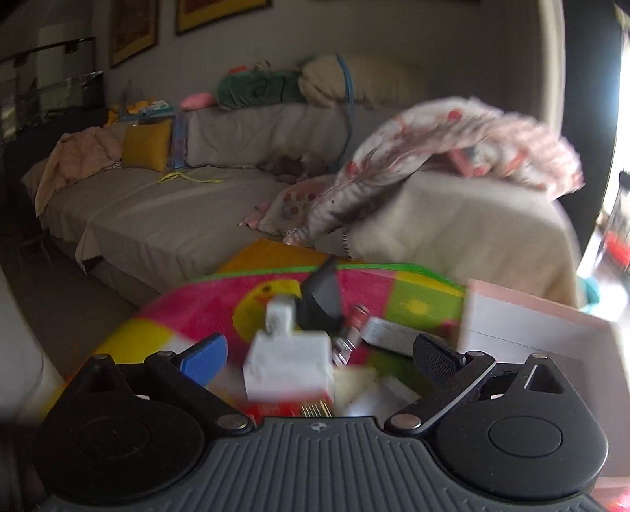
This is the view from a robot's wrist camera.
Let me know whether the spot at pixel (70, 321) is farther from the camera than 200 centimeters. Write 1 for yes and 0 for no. 0
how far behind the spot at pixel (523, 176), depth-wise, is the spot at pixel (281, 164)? 59.3 centimeters
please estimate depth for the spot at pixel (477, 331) 29.0 centimeters
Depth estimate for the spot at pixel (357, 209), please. 45.7 centimeters
